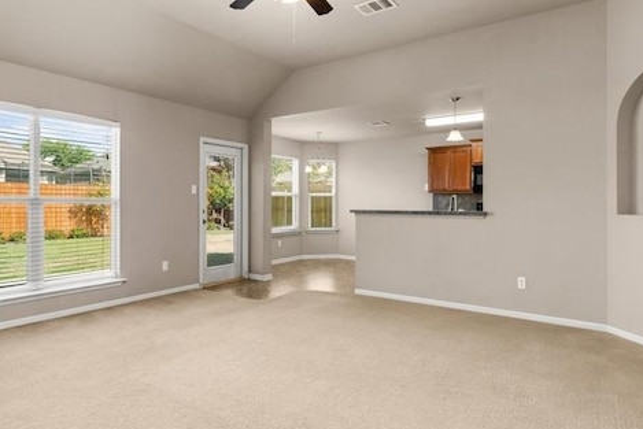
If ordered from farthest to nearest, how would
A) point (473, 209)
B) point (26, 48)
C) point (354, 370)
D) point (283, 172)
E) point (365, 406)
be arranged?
point (283, 172), point (473, 209), point (26, 48), point (354, 370), point (365, 406)

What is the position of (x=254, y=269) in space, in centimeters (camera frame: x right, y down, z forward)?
(-108, 88, 674)

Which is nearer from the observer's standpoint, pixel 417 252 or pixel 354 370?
pixel 354 370

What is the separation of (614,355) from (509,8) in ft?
10.6

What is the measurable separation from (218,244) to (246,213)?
687 mm

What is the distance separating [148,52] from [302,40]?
173 centimetres

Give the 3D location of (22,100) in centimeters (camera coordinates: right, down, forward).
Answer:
(-300, -114, 414)

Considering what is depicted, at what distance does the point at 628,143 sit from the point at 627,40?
901mm

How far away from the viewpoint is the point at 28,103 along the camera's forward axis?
165 inches

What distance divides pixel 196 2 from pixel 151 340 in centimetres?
314

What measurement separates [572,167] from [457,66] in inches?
63.5

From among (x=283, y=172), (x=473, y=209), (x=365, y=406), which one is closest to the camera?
(x=365, y=406)

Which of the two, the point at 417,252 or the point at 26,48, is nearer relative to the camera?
the point at 26,48

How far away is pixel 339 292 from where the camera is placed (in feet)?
18.7

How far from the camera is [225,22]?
4375 mm

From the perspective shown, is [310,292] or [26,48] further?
[310,292]

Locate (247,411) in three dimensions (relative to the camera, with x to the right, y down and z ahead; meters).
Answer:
(-0.42, 1.12, 2.41)

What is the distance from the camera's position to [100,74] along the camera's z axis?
463 cm

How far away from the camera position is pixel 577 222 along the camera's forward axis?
406 centimetres

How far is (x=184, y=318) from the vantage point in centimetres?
437

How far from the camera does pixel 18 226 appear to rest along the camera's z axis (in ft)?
13.9

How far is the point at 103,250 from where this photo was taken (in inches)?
197

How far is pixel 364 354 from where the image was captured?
333cm
